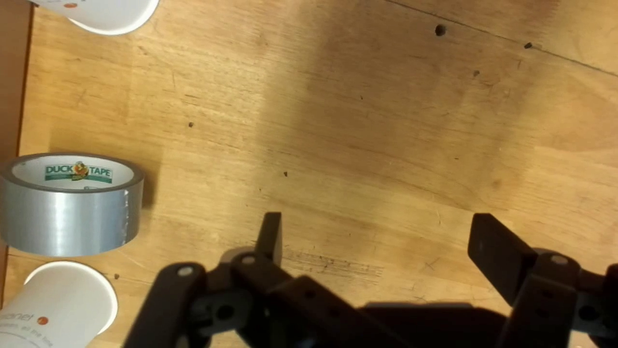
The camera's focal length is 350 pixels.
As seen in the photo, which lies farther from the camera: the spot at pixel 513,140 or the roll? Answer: Farther: the spot at pixel 513,140
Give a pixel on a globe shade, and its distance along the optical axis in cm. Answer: I don't see the globe shade anywhere in the frame.
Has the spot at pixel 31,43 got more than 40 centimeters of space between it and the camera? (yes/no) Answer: no
